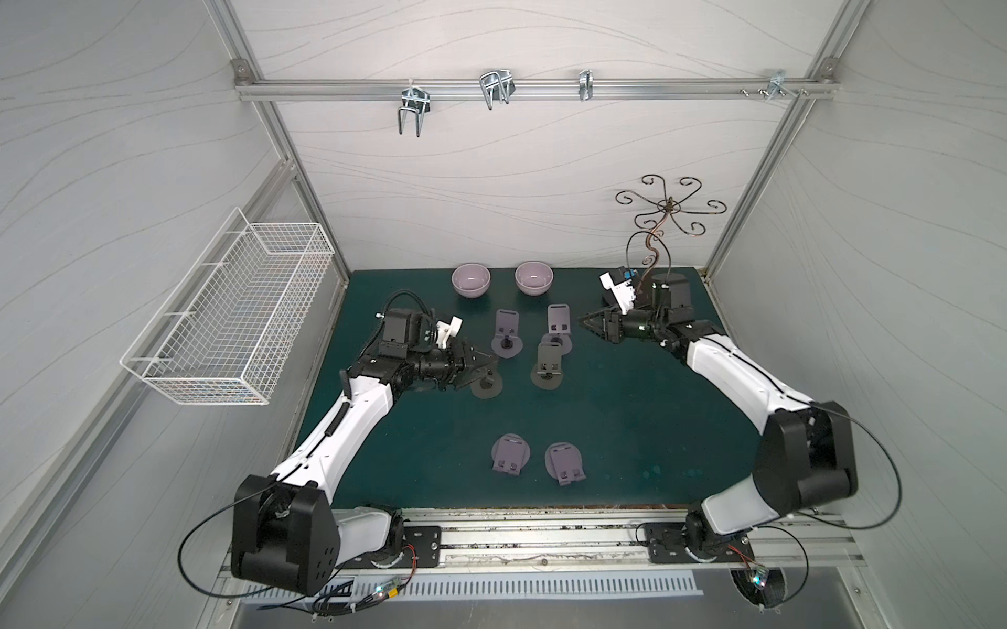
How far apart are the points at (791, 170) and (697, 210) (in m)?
0.236
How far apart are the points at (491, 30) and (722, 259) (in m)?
0.920
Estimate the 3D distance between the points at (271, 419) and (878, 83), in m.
1.419
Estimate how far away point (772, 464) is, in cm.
46.5
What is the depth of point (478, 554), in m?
0.744
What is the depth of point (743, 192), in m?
1.053
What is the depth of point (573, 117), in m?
0.897
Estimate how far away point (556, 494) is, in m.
0.819
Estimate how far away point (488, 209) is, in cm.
111.2
